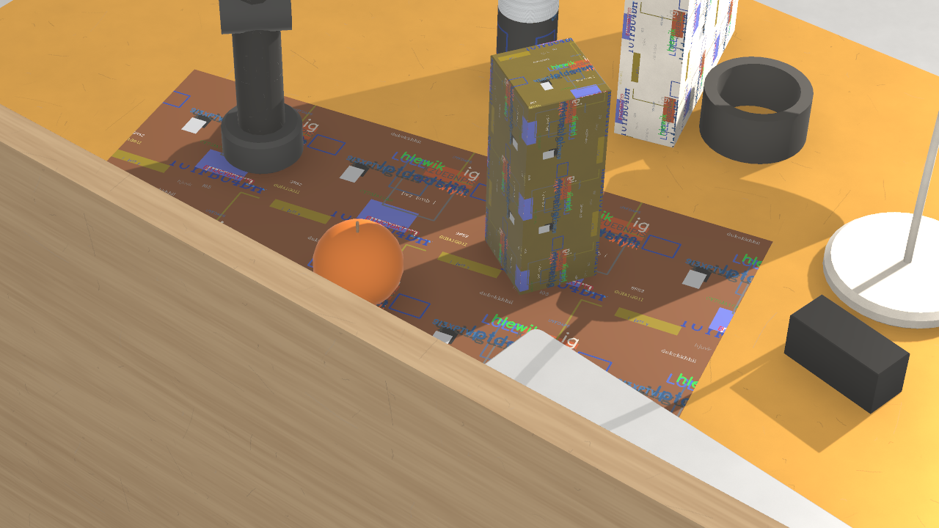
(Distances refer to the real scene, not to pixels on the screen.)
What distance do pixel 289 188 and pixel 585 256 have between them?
0.917ft

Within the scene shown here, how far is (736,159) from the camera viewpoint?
1.857m

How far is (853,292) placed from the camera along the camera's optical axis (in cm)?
170.2

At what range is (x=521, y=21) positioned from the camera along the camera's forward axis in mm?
1870

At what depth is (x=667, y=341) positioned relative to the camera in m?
1.679

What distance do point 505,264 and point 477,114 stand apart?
222mm

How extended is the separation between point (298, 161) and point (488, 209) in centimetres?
20.5

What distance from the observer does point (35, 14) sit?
6.594 ft

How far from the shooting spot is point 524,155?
5.319 ft

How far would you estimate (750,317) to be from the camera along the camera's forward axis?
1.702 m

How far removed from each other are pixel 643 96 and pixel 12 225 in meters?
0.937

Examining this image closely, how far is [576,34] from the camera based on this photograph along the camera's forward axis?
78.83 inches

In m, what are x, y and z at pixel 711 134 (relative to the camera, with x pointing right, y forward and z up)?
(0.218, 1.863, 0.117)

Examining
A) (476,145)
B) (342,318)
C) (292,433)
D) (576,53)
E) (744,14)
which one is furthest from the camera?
(744,14)

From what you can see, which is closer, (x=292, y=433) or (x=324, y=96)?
(x=292, y=433)

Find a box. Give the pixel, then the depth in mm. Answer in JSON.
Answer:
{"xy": [846, 353], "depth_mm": 1610}

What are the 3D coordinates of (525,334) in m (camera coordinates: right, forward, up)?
(0.045, 1.666, -0.056)

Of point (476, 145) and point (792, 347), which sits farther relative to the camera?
point (476, 145)
